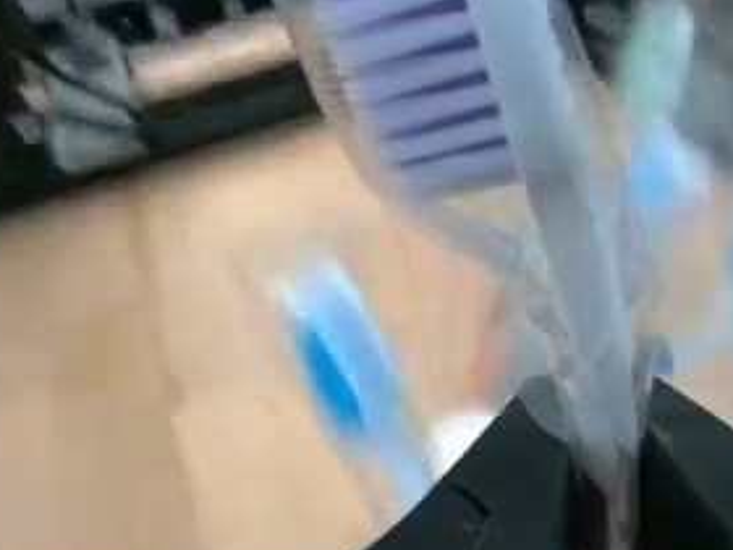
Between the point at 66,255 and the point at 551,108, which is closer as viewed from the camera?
the point at 551,108

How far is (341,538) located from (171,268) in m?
0.203

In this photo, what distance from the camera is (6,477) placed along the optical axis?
1.208 ft

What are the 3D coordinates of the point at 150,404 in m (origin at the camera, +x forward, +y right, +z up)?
(0.384, -0.090, -0.055)

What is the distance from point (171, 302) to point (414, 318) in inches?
4.95

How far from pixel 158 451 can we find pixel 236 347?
0.061 metres

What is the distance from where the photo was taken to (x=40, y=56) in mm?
532

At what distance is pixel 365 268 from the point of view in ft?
1.404

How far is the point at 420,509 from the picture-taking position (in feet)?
0.226

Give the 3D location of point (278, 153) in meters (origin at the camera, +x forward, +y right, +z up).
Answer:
(0.533, -0.051, 0.075)

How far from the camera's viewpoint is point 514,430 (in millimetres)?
85

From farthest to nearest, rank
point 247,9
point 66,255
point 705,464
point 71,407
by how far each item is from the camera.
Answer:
1. point 247,9
2. point 66,255
3. point 71,407
4. point 705,464

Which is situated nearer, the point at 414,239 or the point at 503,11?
the point at 503,11

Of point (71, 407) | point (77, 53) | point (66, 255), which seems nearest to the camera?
point (71, 407)

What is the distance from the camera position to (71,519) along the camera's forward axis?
13.51 inches

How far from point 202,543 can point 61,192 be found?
11.25 inches

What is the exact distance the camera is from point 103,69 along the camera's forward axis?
1.965ft

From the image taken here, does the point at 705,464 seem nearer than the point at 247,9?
Yes

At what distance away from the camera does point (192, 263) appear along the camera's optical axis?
1.509ft

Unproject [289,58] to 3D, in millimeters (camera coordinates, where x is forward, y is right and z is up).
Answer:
(602, -51, 151)

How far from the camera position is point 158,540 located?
32.7cm

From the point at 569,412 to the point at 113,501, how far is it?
0.960 ft

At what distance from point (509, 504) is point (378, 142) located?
0.040 meters
